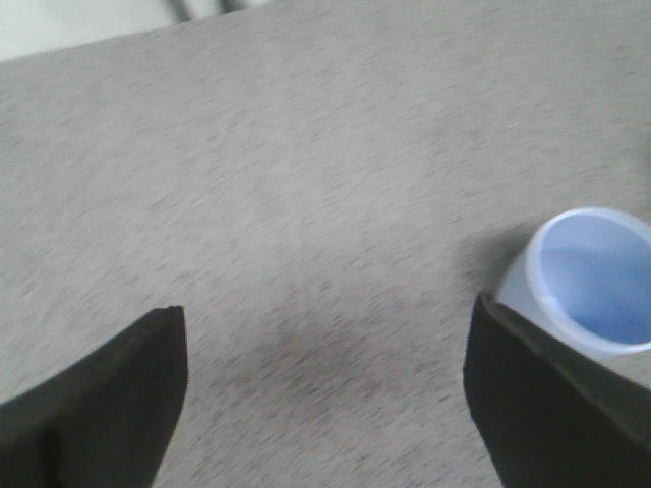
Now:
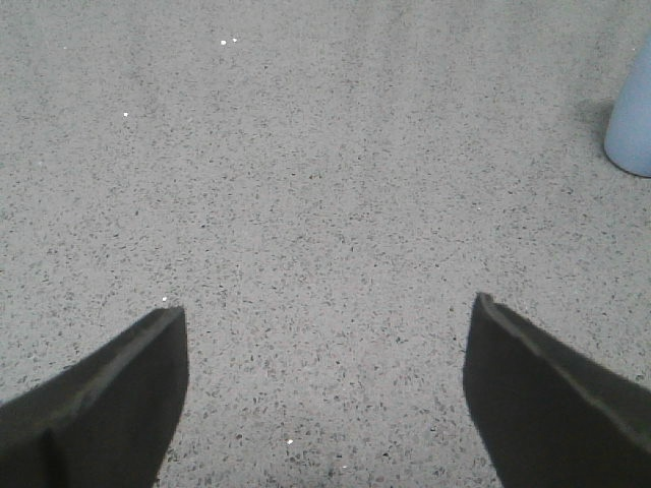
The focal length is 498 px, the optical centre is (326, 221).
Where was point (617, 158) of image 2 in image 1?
hidden
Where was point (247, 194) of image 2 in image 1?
out of view
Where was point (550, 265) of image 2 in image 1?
out of view
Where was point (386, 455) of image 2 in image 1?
out of view
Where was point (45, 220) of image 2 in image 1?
out of view
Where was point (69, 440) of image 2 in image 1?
on the gripper
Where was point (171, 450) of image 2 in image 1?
out of view
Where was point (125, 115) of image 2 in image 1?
out of view
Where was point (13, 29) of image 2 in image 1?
out of view
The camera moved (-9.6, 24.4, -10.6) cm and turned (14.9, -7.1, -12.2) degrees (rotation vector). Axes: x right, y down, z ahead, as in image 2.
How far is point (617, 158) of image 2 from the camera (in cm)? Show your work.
Match in image 1: hidden, so can't triangulate
Depth ≈ 39.1 cm
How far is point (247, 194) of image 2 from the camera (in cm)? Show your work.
Match in image 1: out of view, so can't triangulate
Depth ≈ 36.6 cm
